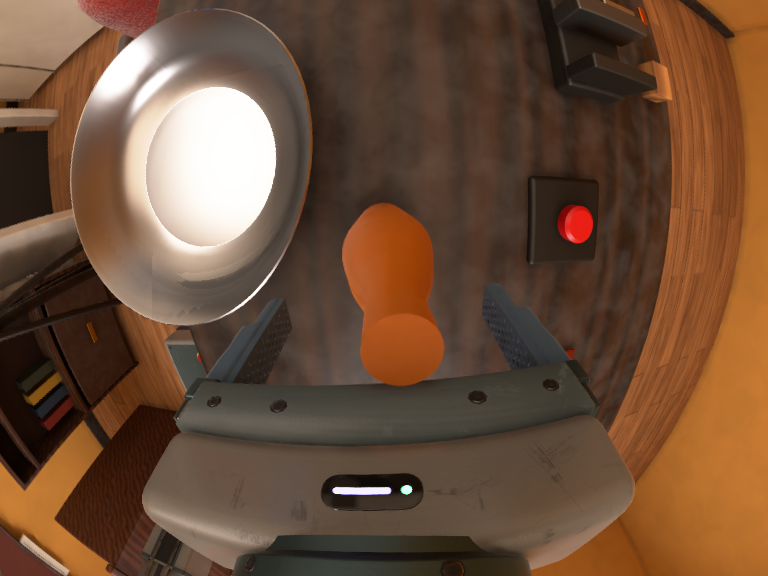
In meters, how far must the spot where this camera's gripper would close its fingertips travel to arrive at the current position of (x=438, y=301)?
0.17

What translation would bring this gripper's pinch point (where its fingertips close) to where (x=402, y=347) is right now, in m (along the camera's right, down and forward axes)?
(0.004, 0.003, -0.095)

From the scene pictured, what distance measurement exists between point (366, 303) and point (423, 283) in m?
0.02

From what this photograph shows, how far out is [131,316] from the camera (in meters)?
1.12

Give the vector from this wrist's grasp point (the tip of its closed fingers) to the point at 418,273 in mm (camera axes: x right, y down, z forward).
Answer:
(12, -16, -61)

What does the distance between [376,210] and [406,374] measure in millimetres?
122

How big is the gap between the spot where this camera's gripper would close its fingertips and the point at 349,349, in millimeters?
199

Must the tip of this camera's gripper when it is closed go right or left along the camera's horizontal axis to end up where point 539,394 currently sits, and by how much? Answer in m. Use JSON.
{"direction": "right", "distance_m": 0.039}

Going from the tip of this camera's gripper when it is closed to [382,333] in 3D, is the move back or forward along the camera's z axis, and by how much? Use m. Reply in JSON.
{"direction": "back", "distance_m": 0.096}

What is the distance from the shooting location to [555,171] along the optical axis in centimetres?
27.3

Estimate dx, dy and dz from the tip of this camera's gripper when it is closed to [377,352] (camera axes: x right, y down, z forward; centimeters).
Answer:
(-0.2, 0.4, -9.5)

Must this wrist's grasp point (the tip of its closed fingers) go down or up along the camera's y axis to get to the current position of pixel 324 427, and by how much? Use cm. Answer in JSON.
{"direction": "down", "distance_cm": 2.1}

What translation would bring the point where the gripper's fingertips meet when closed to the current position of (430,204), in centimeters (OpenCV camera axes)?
(4.7, -9.5, 12.5)

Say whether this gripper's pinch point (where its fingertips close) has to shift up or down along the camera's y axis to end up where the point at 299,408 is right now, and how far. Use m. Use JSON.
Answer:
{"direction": "down", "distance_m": 0.019}

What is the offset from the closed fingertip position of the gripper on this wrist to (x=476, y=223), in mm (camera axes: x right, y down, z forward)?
(97, -79, 132)

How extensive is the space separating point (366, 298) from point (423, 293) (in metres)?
0.02

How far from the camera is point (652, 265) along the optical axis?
309mm

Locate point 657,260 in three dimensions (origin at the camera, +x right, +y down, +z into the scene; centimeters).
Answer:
(40.8, -4.1, 30.6)

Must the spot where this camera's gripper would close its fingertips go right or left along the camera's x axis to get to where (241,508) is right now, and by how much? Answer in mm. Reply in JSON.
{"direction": "left", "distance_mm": 28}

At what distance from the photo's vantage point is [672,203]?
0.92 m
